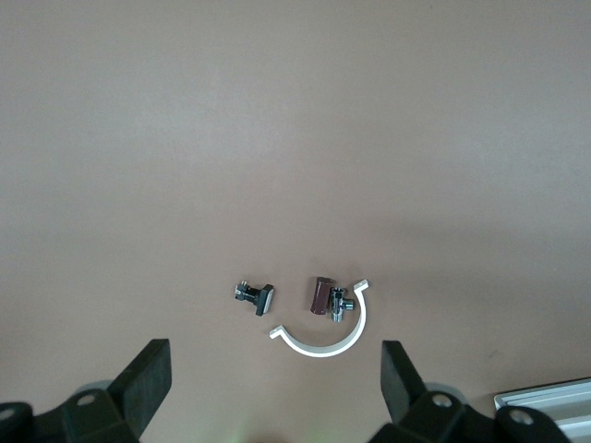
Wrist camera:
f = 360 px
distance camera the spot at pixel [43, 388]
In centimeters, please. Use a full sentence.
In this image, the depth of the spot at pixel [43, 388] is roughly 70.3 cm.
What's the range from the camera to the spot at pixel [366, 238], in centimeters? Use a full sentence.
Seen from the camera, the spot at pixel [366, 238] lies at a depth of 62.3 cm.
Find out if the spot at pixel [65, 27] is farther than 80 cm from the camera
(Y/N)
N.
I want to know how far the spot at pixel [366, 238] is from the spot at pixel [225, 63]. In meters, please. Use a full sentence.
The distance from the spot at pixel [366, 238] to the spot at pixel [225, 63] is 0.378 m.
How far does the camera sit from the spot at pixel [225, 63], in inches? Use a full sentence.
The depth of the spot at pixel [225, 63] is 23.2 in.
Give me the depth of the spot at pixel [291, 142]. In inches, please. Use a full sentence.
The distance from the camera to the spot at pixel [291, 142] is 23.8 in.
